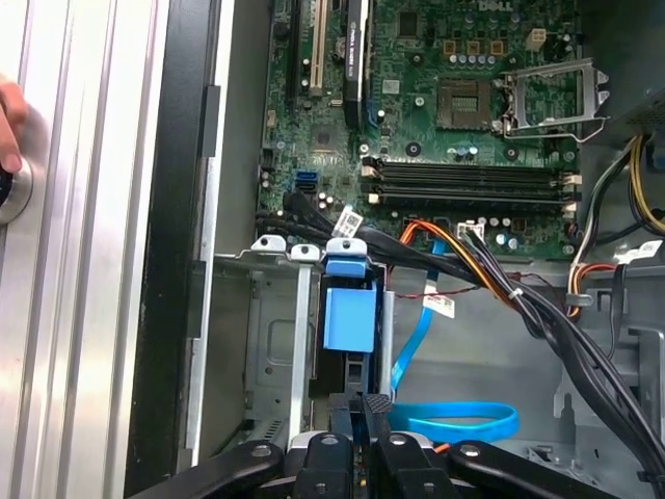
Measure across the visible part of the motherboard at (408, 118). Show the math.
True size ≈ 23.6 cm
Opposite edges: (266, 107), (578, 132)
Apparent size = √((578 - 266)² + (132 - 107)²) = 313 px
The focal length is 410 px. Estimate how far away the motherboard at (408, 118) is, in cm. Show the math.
Depth = focal length × true size / apparent size = 410 × 23.6 / 313 = 30.9 cm
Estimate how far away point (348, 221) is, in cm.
24.9
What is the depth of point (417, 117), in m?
0.325
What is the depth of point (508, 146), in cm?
31.7
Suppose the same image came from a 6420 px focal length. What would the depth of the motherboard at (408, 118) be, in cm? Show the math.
Depth = focal length × true size / apparent size = 6420 × 23.6 / 313 = 484.1 cm
